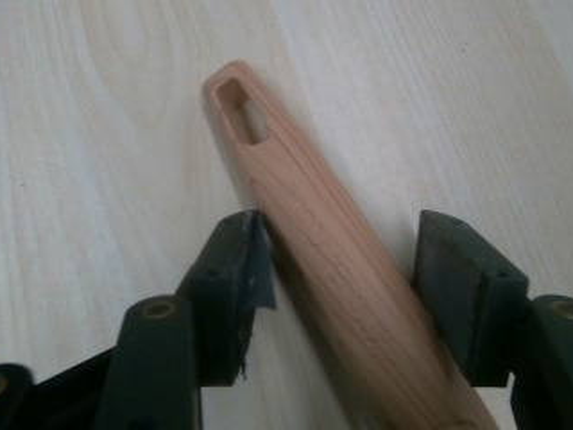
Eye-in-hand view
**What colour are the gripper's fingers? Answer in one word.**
Black

**what is distance of the spot at (450, 147) to the camera
(in cm) Leave out the unit.**
11.6

**Which of the spot at (63, 287) and the spot at (239, 359) is at the front, depth-wise?**
spot at (239, 359)

**ok so the spot at (393, 314) and the spot at (58, 81), which one is further away from the camera in this shot**
spot at (58, 81)

**Depth check: is the handle at (326, 260) in front of the spot at (514, 103) from the camera's point of view? Reply YES or NO.**
YES

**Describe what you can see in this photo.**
A wooden handle with a hole near its end lies on a pale surface with a wood-grain pattern. Two dark gripper fingers are positioned on either side of it. Some torn material hangs from the finger on the left.

